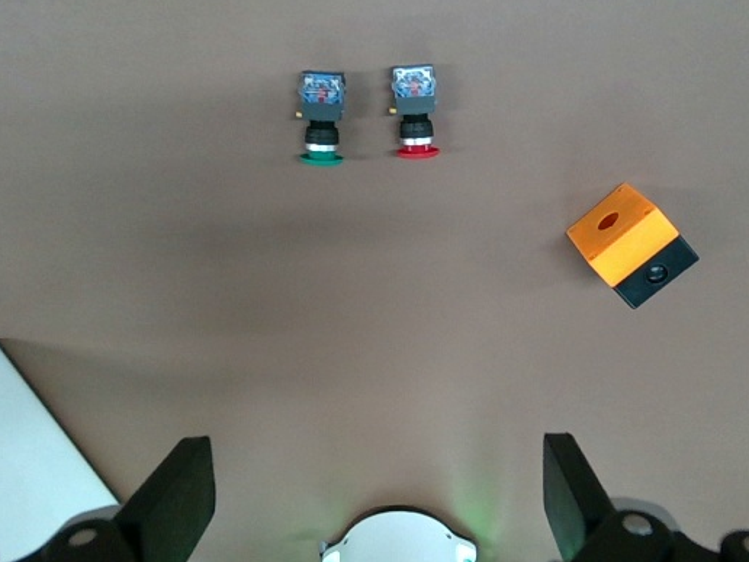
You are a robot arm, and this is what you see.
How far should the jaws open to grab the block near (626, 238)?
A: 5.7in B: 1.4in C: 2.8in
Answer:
C
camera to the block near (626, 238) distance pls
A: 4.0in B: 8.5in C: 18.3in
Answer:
C
